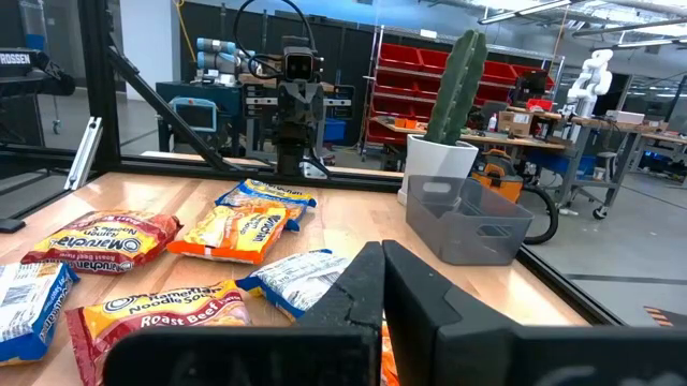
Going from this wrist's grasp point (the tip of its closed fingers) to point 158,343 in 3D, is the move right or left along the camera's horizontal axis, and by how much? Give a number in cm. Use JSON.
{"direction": "left", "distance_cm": 3.0}

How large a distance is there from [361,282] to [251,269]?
0.379m

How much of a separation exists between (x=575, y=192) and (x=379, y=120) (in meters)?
2.224

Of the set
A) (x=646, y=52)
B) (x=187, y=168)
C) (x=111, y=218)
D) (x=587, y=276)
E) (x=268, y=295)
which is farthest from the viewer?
(x=646, y=52)

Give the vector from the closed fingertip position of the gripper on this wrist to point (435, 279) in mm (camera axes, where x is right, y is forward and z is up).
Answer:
(9, -33, 0)

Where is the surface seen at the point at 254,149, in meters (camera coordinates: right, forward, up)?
(-0.798, 3.089, 0.404)

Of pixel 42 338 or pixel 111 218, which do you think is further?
pixel 111 218

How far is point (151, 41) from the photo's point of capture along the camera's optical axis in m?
4.386

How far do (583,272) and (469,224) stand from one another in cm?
241.2

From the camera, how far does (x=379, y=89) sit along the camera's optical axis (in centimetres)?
441.1

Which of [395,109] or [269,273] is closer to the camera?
[269,273]

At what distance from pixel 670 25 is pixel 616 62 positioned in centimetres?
69.0

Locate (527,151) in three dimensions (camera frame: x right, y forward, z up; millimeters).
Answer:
(1897, 3590, 450)

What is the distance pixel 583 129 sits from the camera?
3165mm

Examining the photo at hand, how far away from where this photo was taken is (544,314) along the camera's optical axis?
413mm

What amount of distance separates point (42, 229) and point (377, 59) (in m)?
4.277

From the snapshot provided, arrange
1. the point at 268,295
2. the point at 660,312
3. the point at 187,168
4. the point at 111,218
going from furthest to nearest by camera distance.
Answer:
the point at 660,312, the point at 187,168, the point at 111,218, the point at 268,295

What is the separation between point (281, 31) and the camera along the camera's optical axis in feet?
14.437

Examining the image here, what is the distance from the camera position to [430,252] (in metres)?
0.531

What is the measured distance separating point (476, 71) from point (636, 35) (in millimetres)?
5847

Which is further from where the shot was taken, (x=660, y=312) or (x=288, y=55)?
(x=660, y=312)

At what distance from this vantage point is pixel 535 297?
0.445 meters

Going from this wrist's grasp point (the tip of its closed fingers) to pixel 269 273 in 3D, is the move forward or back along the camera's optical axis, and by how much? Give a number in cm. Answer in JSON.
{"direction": "forward", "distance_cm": 25.8}

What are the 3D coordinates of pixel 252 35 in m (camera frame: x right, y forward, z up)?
(-1.164, 4.381, 2.017)

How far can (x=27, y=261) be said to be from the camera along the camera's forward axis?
36.2cm

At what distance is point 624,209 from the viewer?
3920mm

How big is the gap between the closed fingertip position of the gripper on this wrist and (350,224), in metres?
0.488
